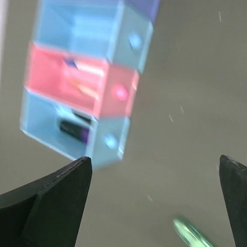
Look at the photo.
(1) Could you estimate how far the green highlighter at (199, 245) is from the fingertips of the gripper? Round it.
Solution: about 0.22 meters
